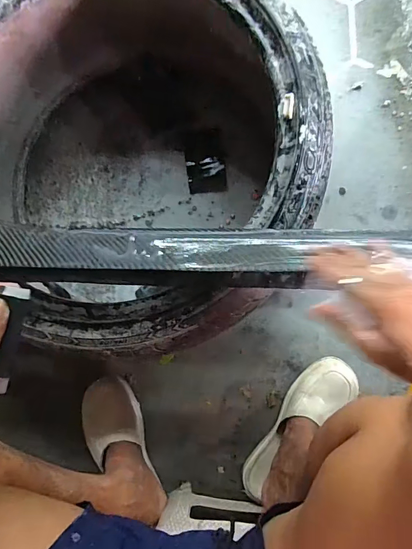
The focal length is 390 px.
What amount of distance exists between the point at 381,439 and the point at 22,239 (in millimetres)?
430

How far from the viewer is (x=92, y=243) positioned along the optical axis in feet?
1.484

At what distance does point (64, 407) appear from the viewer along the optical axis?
0.854 m

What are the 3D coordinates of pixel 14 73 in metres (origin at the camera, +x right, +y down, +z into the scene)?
(-0.339, -0.349, 0.720)

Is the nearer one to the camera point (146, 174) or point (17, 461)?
point (17, 461)

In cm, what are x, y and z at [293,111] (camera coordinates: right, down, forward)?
(10.9, -20.0, 50.6)

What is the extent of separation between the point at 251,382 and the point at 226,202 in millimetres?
335

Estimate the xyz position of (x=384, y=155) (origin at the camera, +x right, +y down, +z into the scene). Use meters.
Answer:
(0.321, -0.208, 0.719)

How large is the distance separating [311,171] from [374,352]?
0.823ft

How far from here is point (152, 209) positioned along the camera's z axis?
749 mm

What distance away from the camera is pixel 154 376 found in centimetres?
70.5

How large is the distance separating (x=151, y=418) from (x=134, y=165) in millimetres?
483

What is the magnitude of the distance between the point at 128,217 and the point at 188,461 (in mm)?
468

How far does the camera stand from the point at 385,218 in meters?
0.705

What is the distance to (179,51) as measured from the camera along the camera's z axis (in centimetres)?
70.6

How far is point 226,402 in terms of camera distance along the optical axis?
68.7cm

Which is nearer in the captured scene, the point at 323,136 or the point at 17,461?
the point at 17,461

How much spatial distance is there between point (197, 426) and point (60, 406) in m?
0.354

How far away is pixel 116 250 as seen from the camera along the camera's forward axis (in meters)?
0.445

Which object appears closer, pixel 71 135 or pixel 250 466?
pixel 250 466

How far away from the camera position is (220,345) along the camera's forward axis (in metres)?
0.701

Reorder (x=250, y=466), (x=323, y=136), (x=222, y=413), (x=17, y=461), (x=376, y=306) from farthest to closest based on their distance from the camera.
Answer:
(x=222, y=413) → (x=250, y=466) → (x=323, y=136) → (x=17, y=461) → (x=376, y=306)

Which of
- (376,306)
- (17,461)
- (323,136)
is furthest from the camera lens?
(323,136)
